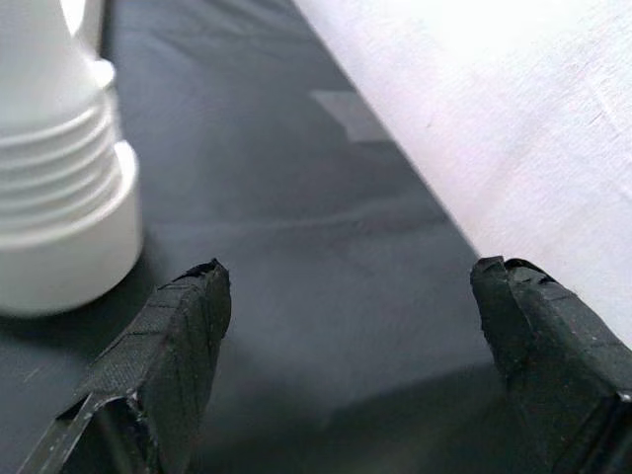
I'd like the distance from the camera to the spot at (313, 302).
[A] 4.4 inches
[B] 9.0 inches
[B]
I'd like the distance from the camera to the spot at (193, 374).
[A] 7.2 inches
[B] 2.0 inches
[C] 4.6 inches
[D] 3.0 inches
[D]
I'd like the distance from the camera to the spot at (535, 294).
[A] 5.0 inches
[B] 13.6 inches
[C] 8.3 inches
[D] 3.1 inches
[D]
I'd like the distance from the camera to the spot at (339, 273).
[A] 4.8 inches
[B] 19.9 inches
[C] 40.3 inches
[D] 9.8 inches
[D]
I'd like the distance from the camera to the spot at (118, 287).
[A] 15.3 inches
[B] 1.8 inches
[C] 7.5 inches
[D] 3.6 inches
[C]
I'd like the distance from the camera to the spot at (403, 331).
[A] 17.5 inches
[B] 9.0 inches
[B]
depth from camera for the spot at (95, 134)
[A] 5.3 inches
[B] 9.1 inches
[A]
